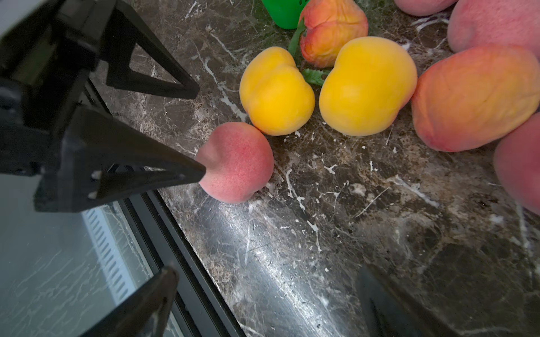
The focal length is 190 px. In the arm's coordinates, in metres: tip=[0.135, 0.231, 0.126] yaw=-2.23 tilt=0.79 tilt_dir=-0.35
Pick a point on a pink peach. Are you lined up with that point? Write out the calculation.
Pink peach: at (238, 161)
Going straight down, the gripper lands at: (302, 248)
Gap right in the image ≈ -0.046 m
Gap up in the image ≈ 0.074 m
Image right, in the arm's axes = (cos(yaw), sin(yaw)) = (cos(-2.23), sin(-2.23)) = (-0.612, -0.790)
Image up, in the arm's axes = (-sin(yaw), cos(yaw)) = (0.790, -0.612)
Move = gap right × image right + gap up × image up = -0.046 × (-0.612, -0.790) + 0.074 × (0.790, -0.612) = (0.087, -0.009) m
Target = tip + move = (0.135, 0.231) + (0.087, -0.009) = (0.222, 0.222) m
Distance to move = √(0.087² + (-0.009)²) = 0.087 m
Lined up (within 0.02 m)? 0.087 ≥ 0.02, so no
